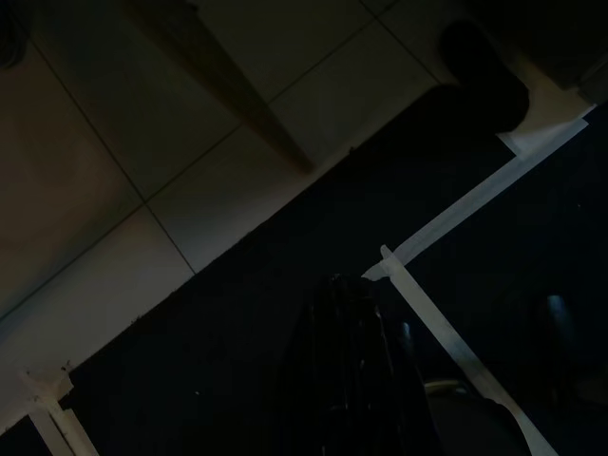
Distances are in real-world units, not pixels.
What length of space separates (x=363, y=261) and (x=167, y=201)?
327 mm

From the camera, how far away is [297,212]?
0.598 metres

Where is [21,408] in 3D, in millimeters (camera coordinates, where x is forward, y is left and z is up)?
(593, 440, -279)

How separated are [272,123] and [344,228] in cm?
21.0

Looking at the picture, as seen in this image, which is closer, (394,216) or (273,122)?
(273,122)

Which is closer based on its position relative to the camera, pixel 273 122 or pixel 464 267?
pixel 273 122

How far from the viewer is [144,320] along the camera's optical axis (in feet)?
1.966

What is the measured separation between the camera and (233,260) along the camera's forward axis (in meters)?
0.599

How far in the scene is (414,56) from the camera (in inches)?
23.93

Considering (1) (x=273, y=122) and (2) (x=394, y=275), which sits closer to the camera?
(1) (x=273, y=122)

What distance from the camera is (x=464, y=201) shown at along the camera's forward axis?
577mm

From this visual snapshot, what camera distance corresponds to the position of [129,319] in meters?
0.602

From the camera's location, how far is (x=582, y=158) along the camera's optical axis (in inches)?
22.27

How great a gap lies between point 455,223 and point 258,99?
346mm

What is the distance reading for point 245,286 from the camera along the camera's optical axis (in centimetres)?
59.0

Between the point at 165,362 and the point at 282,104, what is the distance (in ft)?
1.443

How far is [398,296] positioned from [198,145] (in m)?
0.395

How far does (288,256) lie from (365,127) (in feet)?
0.763

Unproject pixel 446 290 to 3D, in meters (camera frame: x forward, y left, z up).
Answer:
(0.563, -0.202, -0.092)

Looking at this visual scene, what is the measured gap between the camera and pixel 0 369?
1.992 feet

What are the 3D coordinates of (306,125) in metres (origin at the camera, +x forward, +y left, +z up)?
(0.613, 0.002, 0.160)
